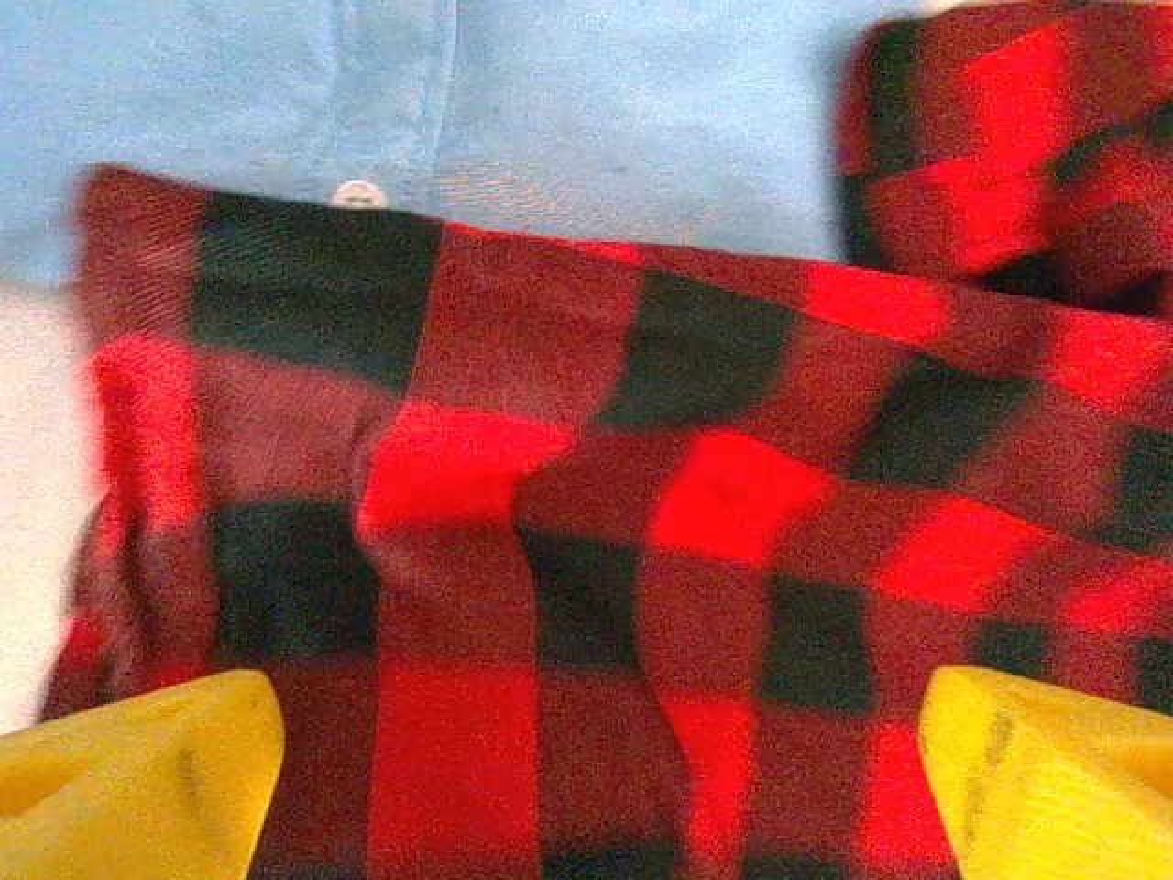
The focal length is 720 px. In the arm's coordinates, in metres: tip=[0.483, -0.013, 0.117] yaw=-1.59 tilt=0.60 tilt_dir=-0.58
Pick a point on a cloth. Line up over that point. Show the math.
Cloth: at (600, 549)
Going straight down, the gripper lands at: (479, 603)
Gap right in the picture ≈ 0.034 m
Gap up in the picture ≈ 0.011 m
Picture right, in the arm's axes = (cos(yaw), sin(yaw)) = (cos(-1.59), sin(-1.59)) = (-0.019, -1.000)
Picture up, in the arm's axes = (-sin(yaw), cos(yaw)) = (1.000, -0.019)
Move = gap right × picture right + gap up × picture up = 0.034 × (-0.019, -1.000) + 0.011 × (1.000, -0.019) = (0.010, -0.034) m
Goal = tip + move = (0.483, -0.013) + (0.010, -0.034) = (0.493, -0.047) m
Length of the move = √(0.010² + (-0.034)²) = 0.035 m
Lined up already (within 0.02 m)? 0.035 ≥ 0.02, so no
